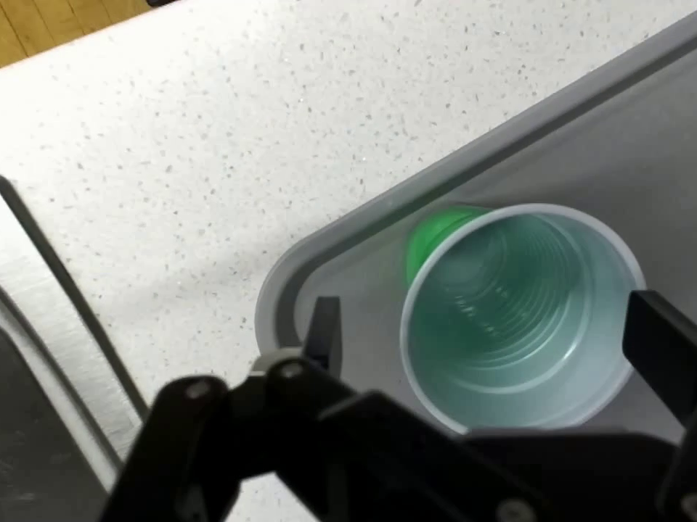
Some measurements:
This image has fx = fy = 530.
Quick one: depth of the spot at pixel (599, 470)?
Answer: Depth: 82 mm.
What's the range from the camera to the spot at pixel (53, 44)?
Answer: Maybe 1073 mm.
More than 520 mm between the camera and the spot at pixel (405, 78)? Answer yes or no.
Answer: No.
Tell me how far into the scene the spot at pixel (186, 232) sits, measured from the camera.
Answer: The depth is 297 mm.
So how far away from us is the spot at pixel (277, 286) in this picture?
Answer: I'd say 289 mm.
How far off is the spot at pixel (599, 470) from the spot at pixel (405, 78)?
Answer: Approximately 236 mm.
